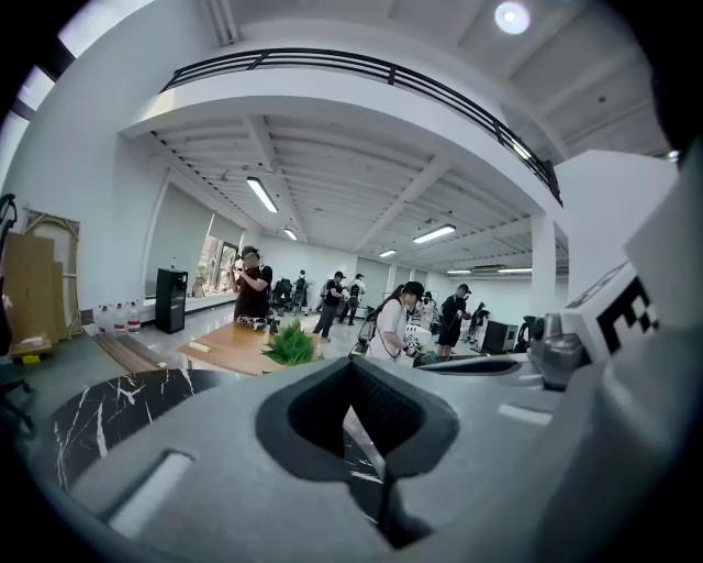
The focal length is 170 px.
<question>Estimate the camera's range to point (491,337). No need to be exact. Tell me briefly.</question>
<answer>Somewhere near 2.3 metres.</answer>
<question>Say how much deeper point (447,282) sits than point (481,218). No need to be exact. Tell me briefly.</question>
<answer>2.8 metres farther.</answer>
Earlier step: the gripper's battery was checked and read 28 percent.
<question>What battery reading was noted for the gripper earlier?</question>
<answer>28 percent</answer>
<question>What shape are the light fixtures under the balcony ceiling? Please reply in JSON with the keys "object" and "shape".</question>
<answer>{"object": "light fixtures", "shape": "long rectangle"}</answer>
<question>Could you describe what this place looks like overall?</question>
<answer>It is a bright indoor space with white walls, a white ceiling and an upper level edged by a dark railing. Several people are standing and working around the room, many of them in dark clothes and caps. The view is rounded by a fisheye lens, with grey gripper parts close to the camera.</answer>
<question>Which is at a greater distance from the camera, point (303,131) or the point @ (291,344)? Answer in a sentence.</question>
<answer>Point (303,131) sits farther back.</answer>
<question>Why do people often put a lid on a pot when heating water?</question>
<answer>A lid traps heat and steam, so the water boils faster and less energy is used.</answer>
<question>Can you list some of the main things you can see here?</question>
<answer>There are several people, a wooden table, green leaves, a dark cabinet, clear bottles, ceiling lights and a balcony railing.</answer>
